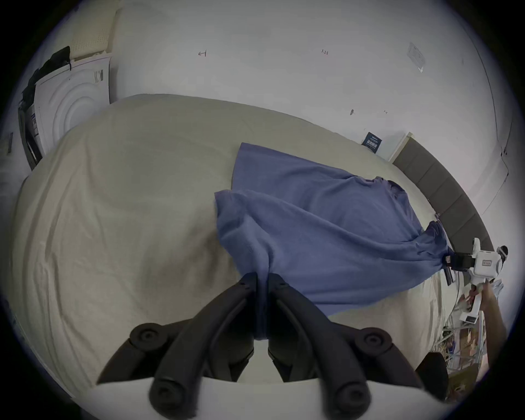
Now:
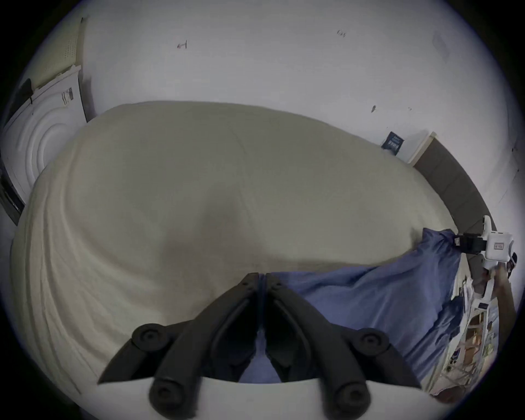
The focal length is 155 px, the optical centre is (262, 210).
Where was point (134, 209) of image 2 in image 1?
[178, 138]
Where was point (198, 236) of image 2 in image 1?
[222, 151]
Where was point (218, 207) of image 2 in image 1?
[234, 143]
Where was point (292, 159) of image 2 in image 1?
[280, 133]
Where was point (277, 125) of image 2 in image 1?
[271, 117]
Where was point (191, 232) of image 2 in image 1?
[218, 149]
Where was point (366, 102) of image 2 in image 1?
[345, 106]
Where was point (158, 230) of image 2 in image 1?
[197, 147]
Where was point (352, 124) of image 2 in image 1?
[333, 124]
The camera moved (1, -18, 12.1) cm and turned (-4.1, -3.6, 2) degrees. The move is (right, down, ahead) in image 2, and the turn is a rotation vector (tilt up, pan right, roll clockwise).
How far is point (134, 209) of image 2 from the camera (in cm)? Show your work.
Same point in image 1: (178, 138)
Lens distortion: too large to triangulate
Estimated depth ≈ 18.1 cm
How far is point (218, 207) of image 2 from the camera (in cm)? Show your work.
Same point in image 1: (234, 143)
Lens distortion: too large to triangulate
Estimated depth ≈ 21.9 cm
